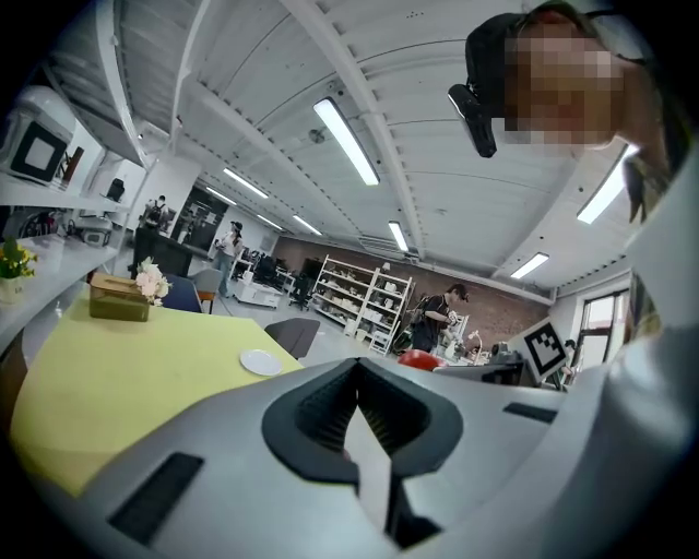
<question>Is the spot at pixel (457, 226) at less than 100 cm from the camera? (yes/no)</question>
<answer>No.</answer>
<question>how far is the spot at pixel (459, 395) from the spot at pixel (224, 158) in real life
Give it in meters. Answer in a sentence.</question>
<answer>The 3D distance between the spot at pixel (224, 158) and the spot at pixel (459, 395) comes to 5.255 m.</answer>
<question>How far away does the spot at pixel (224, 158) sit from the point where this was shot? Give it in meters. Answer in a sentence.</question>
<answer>Looking through the camera, the spot at pixel (224, 158) is about 2.932 m away.</answer>
